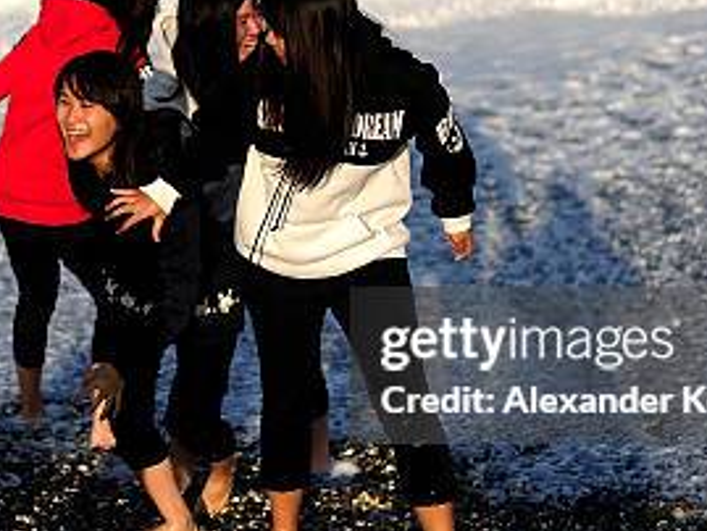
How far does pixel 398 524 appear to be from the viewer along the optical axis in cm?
523

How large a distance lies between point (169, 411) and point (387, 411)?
0.91 m

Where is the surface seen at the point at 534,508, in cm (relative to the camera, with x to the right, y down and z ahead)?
(55, 74, 534)

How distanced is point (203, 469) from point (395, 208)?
56.2 inches

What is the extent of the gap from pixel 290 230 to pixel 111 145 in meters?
0.58

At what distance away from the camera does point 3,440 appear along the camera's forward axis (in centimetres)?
570

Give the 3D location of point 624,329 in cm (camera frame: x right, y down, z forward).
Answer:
(102, 24, 666)

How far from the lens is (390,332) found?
4.60 meters

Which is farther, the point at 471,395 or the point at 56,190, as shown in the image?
the point at 471,395

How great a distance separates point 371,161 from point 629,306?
2.65 metres

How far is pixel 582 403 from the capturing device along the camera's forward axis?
6095 mm

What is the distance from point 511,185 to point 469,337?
1596 mm

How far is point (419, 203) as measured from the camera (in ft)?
26.3

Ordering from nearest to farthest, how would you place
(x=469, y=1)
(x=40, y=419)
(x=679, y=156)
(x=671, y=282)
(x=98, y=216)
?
(x=98, y=216), (x=40, y=419), (x=671, y=282), (x=679, y=156), (x=469, y=1)

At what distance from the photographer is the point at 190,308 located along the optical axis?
192 inches

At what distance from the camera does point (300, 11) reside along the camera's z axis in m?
4.22

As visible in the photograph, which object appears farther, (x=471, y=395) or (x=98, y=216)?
(x=471, y=395)

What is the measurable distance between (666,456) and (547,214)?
2238mm

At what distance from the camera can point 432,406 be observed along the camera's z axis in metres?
4.64

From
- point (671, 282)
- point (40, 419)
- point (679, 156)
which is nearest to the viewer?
point (40, 419)

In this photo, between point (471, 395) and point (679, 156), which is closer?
point (471, 395)

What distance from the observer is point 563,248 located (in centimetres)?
740

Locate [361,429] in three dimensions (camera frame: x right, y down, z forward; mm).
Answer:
(24, 554, 5852)
